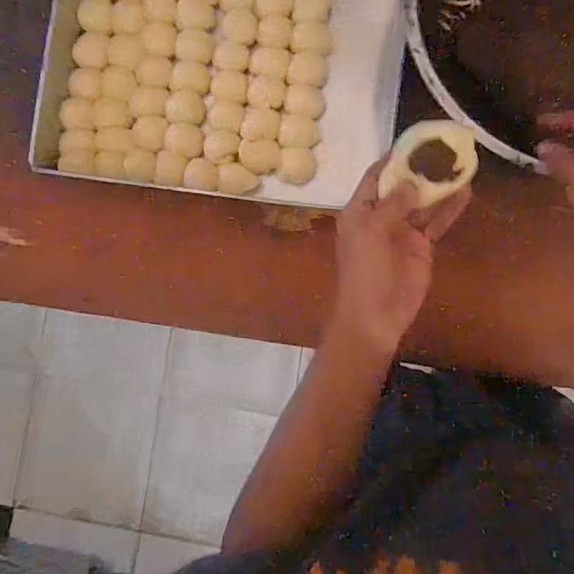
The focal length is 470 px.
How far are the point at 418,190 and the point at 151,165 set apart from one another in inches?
14.62

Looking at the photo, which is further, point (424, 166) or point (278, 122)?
point (278, 122)

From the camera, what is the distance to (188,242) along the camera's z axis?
56.8cm

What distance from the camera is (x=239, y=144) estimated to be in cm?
55.6

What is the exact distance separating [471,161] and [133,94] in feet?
1.435

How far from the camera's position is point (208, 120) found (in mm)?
569

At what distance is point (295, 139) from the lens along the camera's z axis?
1.811ft

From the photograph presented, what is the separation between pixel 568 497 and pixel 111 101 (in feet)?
1.909

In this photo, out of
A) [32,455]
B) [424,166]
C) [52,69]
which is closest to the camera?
[424,166]

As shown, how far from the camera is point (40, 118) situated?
1.772ft

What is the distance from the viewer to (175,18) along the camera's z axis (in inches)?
22.25

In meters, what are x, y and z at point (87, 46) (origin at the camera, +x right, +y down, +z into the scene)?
(-0.240, -0.291, 0.554)

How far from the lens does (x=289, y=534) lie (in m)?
0.289

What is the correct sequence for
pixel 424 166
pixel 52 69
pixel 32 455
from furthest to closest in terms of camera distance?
pixel 52 69 > pixel 32 455 > pixel 424 166

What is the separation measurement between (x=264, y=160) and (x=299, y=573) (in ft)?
1.375

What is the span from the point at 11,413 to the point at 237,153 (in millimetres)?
344

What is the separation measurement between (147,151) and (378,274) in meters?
0.368

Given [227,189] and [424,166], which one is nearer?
[424,166]

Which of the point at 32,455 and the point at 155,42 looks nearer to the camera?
the point at 32,455

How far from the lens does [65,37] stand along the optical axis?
0.547 m

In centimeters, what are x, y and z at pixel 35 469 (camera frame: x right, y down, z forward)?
(-20.5, 14.6, 42.0)

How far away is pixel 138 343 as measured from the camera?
0.513m

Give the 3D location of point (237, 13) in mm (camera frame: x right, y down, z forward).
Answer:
(-61, -340, 554)
